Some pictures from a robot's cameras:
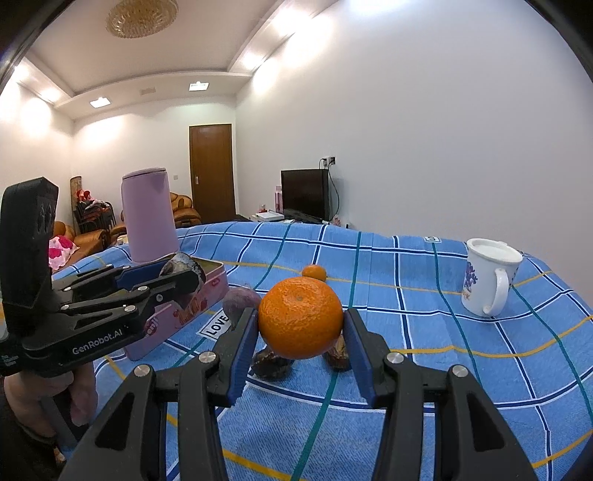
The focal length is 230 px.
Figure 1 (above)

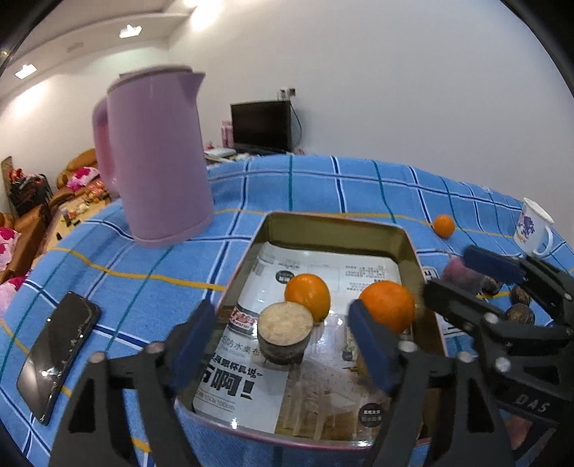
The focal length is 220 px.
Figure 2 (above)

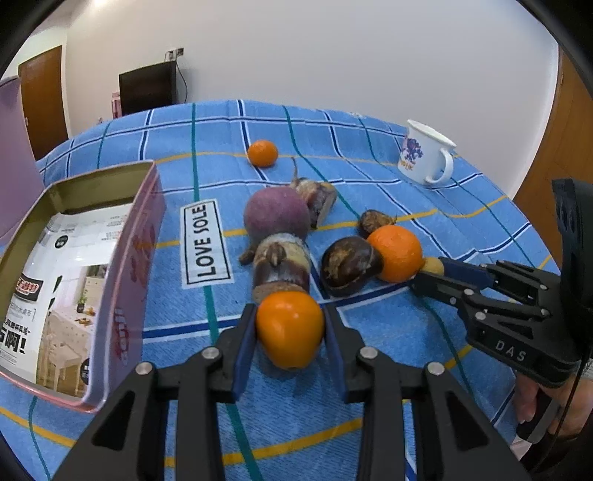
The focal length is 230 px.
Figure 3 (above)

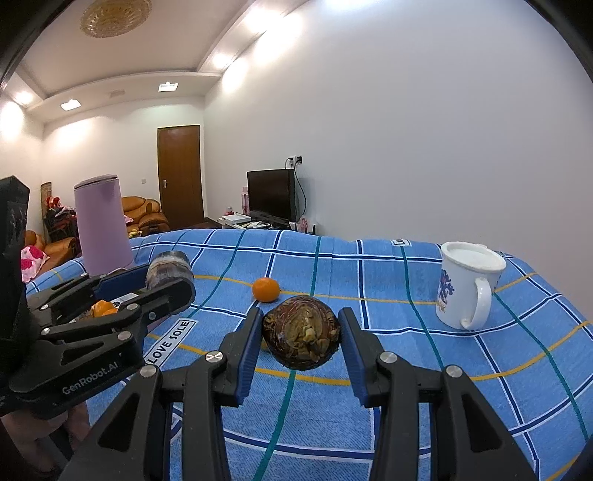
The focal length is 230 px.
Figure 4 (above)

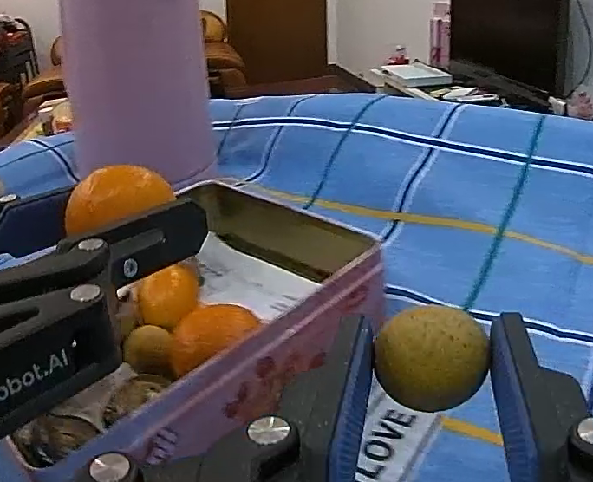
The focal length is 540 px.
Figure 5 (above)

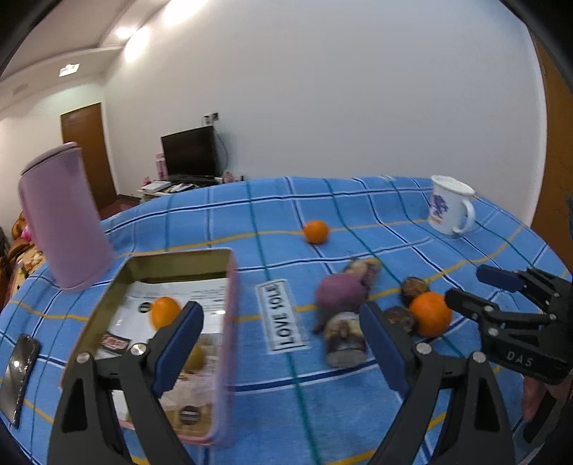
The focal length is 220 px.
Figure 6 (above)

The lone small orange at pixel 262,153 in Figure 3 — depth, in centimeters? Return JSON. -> {"result_cm": 26.3}
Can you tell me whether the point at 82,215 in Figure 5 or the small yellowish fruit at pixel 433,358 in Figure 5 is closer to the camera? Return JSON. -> {"result": "small yellowish fruit at pixel 433,358 in Figure 5"}
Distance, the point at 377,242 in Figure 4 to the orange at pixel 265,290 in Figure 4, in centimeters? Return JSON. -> {"result_cm": 21.2}
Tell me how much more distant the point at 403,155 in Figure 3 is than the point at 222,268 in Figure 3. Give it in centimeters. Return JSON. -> {"result_cm": 18.5}
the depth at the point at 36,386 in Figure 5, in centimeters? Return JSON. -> {"result_cm": 9.7}
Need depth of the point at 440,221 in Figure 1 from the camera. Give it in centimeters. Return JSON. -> {"result_cm": 115.1}
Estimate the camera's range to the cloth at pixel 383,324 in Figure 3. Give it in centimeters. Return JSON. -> {"result_cm": 14.3}
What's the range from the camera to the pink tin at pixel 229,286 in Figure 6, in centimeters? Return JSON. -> {"result_cm": 19.5}
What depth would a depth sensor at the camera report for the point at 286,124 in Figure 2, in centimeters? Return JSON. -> {"result_cm": 154.3}
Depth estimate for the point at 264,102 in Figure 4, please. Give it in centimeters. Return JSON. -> {"result_cm": 203.8}
